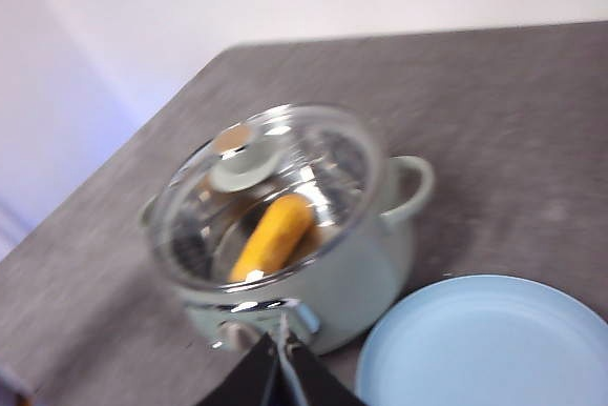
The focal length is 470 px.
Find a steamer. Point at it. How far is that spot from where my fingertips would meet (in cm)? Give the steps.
Where the fingertips would meet: pixel (279, 342), depth ~ 13.4 cm
Steamer: pixel (288, 242), depth ~ 47.9 cm
Forward = object depth - fingertip depth = 47.9 - 13.4 = 34.5 cm
Right of the fingertips ~ 0.8 cm
Down from the fingertips ~ -3.5 cm
Total distance = sqrt(forward**2 + right**2 + down**2) = sqrt(34.5**2 + 0.8**2 + (-3.5)**2) = 34.7 cm
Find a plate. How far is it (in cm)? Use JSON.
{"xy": [482, 363], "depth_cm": 39.1}
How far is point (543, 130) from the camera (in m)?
0.53
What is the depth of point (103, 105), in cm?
143.9
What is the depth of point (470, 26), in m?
0.73
